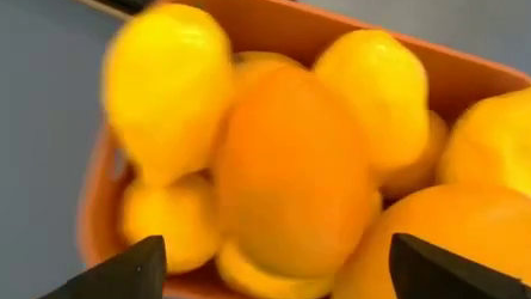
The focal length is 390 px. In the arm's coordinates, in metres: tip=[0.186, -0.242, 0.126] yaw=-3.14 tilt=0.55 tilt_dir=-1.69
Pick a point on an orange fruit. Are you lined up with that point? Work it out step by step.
Orange fruit: pixel (298, 195)
Where the gripper would land: (259, 258)
Error right in the picture ~ 0.012 m
Error up in the picture ~ 0.021 m
Picture right, in the arm's axes = (cos(yaw), sin(yaw)) = (cos(-3.14), sin(-3.14)) = (-1.000, -0.002)
Picture up, in the arm's axes = (-sin(yaw), cos(yaw)) = (0.002, -1.000)
Move = error right * picture right + error up * picture up = 0.012 * (-1.000, -0.002) + 0.021 * (0.002, -1.000) = (-0.012, -0.021) m
Target = tip + move = (0.186, -0.242) + (-0.012, -0.021) = (0.174, -0.263) m
Distance to move = sqrt((-0.012)**2 + (-0.021)**2) = 0.024 m
Lined up (within 0.02 m)? 0.024 >= 0.02, so no
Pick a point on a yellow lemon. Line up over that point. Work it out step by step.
Yellow lemon: pixel (171, 211)
Where the gripper would land: (259, 258)
Error right in the picture ~ -0.035 m
Error up in the picture ~ 0.020 m
Picture right, in the arm's axes = (cos(yaw), sin(yaw)) = (cos(-3.14), sin(-3.14)) = (-1.000, -0.002)
Picture up, in the arm's axes = (-sin(yaw), cos(yaw)) = (0.002, -1.000)
Move = error right * picture right + error up * picture up = -0.035 * (-1.000, -0.002) + 0.020 * (0.002, -1.000) = (0.035, -0.020) m
Target = tip + move = (0.186, -0.242) + (0.035, -0.020) = (0.221, -0.262) m
Distance to move = sqrt(0.035**2 + (-0.020)**2) = 0.040 m
Lined up to begin with (within 0.02 m)? 0.040 >= 0.02, so no
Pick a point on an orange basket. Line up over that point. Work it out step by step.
Orange basket: pixel (275, 24)
Where the gripper would land: (259, 258)
Error right in the picture ~ 0.010 m
Error up in the picture ~ 0.109 m
Picture right, in the arm's axes = (cos(yaw), sin(yaw)) = (cos(-3.14), sin(-3.14)) = (-1.000, -0.002)
Picture up, in the arm's axes = (-sin(yaw), cos(yaw)) = (0.002, -1.000)
Move = error right * picture right + error up * picture up = 0.010 * (-1.000, -0.002) + 0.109 * (0.002, -1.000) = (-0.010, -0.109) m
Target = tip + move = (0.186, -0.242) + (-0.010, -0.109) = (0.176, -0.351) m
Distance to move = sqrt((-0.010)**2 + (-0.109)**2) = 0.109 m
Lined up to begin with (within 0.02 m)? 0.109 >= 0.02, so no
